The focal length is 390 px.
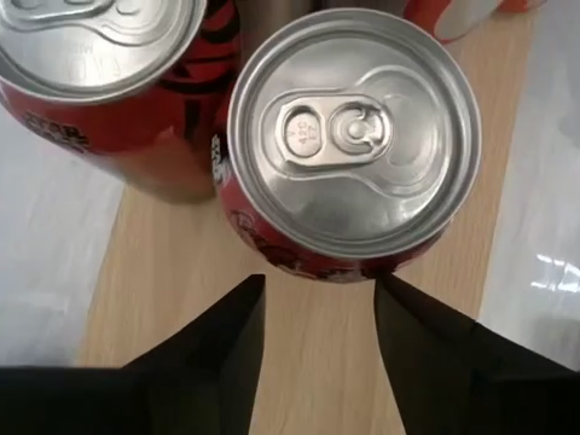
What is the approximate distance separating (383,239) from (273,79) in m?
0.042

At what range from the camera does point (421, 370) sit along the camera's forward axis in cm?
7.6

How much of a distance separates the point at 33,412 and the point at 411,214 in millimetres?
72

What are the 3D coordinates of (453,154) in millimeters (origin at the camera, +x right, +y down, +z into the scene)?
(35, -14, 85)

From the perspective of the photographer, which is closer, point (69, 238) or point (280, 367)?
point (280, 367)

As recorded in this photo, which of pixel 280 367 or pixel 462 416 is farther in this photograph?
pixel 280 367

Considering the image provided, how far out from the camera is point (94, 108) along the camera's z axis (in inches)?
3.11

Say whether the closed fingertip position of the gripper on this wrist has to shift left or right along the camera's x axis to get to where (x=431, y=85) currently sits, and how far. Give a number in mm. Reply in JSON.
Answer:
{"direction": "right", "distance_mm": 24}

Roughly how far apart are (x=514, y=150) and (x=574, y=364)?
14.6 cm

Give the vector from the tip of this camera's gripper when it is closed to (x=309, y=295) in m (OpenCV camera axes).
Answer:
(0.003, 0.019, 0.088)

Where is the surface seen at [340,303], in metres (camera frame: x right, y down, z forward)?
(0.025, 0.044, 0.199)

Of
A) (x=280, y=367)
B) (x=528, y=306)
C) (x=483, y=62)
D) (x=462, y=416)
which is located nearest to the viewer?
(x=462, y=416)

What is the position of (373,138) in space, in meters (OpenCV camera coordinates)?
(0.018, -0.017, 0.083)

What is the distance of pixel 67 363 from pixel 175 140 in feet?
0.661

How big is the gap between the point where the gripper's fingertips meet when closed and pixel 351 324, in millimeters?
98

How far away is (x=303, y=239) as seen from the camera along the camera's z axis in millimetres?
85

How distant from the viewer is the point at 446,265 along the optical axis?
20.7 centimetres

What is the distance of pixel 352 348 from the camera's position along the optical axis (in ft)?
0.647

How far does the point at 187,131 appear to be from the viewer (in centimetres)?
9.5

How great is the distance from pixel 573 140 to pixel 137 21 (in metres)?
0.296

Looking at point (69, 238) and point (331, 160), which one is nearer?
point (331, 160)

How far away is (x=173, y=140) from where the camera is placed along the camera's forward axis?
94mm

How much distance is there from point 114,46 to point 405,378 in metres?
0.092

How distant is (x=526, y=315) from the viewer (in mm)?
257

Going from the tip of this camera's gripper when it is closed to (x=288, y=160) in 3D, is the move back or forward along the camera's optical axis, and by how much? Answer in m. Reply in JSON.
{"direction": "back", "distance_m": 0.025}

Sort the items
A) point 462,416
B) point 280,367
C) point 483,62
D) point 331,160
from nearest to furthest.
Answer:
1. point 462,416
2. point 331,160
3. point 280,367
4. point 483,62

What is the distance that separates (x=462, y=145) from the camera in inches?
3.37
